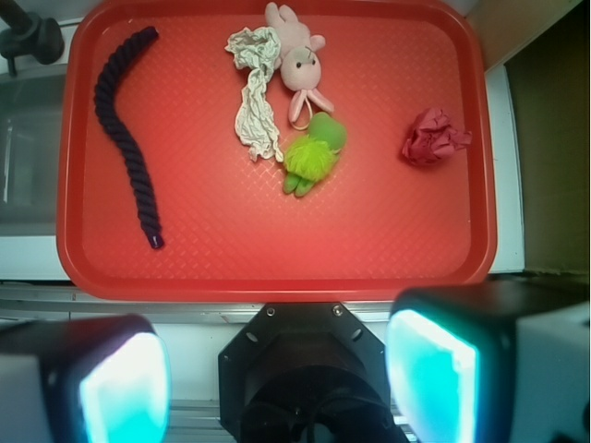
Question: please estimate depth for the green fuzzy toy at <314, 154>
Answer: 26.1 centimetres from the camera.

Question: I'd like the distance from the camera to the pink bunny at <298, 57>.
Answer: Maybe 26.8 centimetres.

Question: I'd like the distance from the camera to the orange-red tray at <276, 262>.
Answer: Looks like 28.8 centimetres.

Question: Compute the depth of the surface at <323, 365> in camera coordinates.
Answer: Roughly 19.6 centimetres from the viewpoint.

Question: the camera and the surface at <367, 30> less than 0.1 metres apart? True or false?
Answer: False.

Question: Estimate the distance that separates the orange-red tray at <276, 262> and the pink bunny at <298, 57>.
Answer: 18.7 centimetres

